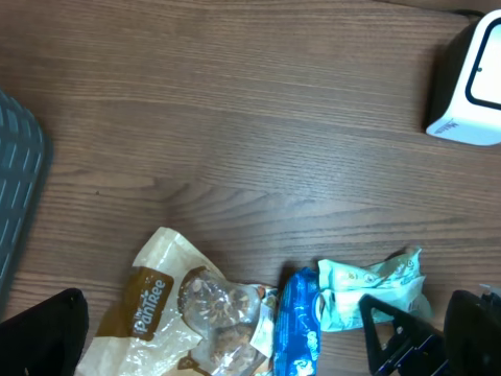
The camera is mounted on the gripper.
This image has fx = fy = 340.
Prompt: how much do we shift the wrist sideways to center the fingers on the blue Oreo pack located at x=297, y=323
(Unit: millimeters)
Response: right: 37 millimetres

Prompt: Report the distance the packet located at x=390, y=280 lies ahead of the fingertips along the gripper's heading. (Unit: millimeters)
Response: 209 millimetres

Prompt: Along the gripper's forward direction, how far do the fingertips have left to the blue Oreo pack located at x=297, y=323? (Unit: millimeters)
Response: 182 millimetres

